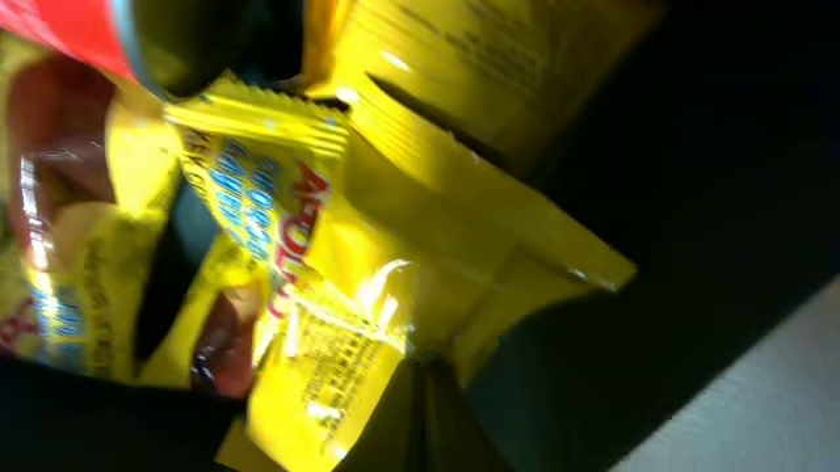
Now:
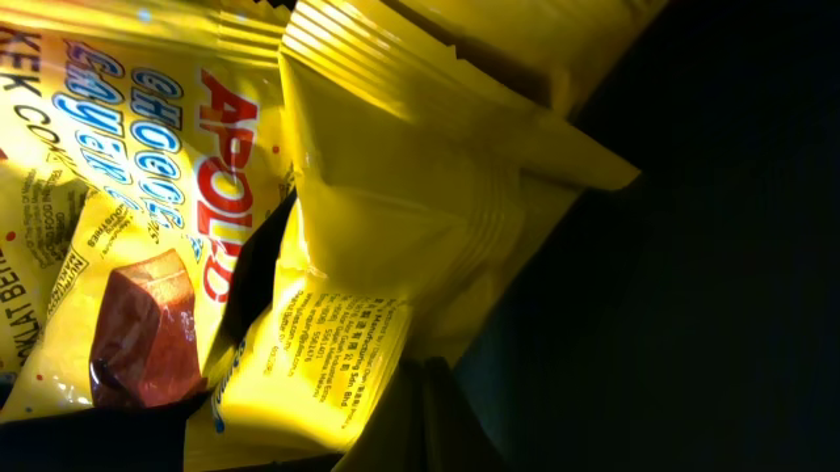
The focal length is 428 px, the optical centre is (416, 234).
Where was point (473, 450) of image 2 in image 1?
on the gripper
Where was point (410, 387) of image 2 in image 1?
on the gripper
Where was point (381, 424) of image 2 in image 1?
on the gripper
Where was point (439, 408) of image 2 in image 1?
on the gripper
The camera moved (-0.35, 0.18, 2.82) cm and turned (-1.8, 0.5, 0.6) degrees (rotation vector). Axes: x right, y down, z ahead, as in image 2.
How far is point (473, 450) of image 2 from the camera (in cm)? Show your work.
Same point in image 1: it moves with the camera, so can't triangulate
Depth ≈ 6.0 cm
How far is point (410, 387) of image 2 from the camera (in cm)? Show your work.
Same point in image 1: it moves with the camera, so can't triangulate
Depth ≈ 7.9 cm
